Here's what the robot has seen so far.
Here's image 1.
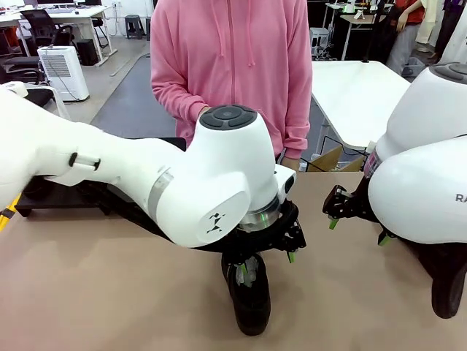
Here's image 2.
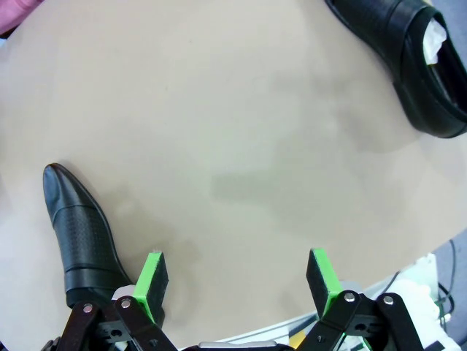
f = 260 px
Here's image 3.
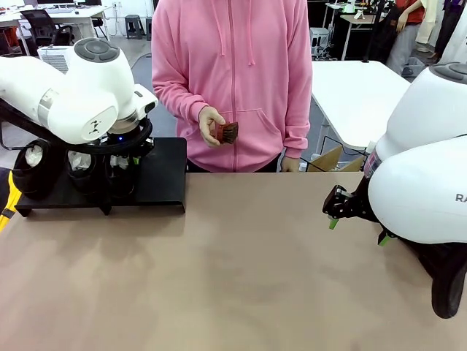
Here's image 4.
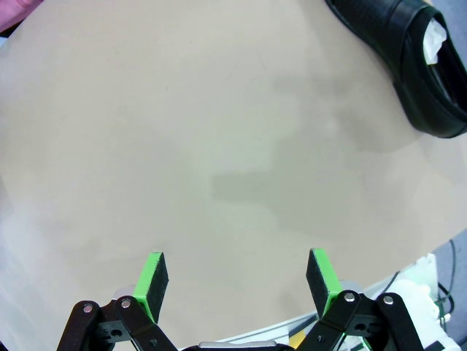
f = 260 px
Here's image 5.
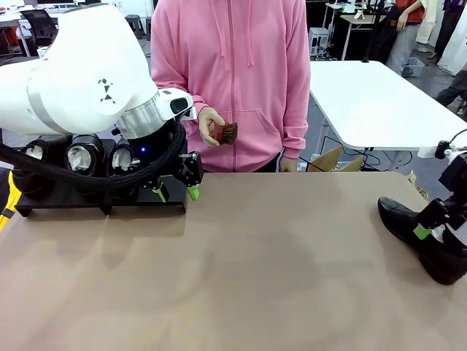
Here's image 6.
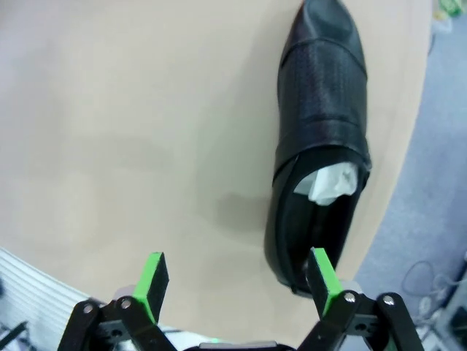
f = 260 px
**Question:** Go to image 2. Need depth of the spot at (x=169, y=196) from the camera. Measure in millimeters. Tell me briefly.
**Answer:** Close to 309 millimeters.

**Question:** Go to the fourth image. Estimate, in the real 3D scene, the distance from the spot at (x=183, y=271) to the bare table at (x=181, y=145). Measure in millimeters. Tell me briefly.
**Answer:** The distance is about 161 millimeters.

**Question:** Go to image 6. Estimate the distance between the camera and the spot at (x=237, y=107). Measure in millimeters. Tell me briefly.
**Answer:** Around 256 millimeters.

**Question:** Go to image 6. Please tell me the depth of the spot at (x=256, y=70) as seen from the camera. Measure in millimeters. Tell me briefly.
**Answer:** Estimated at 246 millimeters.

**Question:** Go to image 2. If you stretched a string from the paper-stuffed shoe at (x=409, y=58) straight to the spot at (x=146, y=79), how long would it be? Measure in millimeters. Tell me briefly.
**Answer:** Estimated: 280 millimeters.

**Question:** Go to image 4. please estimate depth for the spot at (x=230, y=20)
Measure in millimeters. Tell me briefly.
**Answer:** 262 millimeters.

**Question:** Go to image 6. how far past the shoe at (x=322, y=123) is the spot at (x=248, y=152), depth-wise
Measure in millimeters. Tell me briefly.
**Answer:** Estimated 83 millimeters.

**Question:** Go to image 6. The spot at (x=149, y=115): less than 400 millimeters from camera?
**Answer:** yep

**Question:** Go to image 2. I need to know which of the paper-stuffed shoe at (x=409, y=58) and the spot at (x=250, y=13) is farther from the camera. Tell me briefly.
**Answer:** It's the spot at (x=250, y=13).

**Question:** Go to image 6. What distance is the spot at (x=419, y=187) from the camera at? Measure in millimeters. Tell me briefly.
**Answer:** Roughly 1158 millimeters from the viewpoint.

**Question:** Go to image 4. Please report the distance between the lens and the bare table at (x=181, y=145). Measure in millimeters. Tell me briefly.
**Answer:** Somewhere near 295 millimeters.

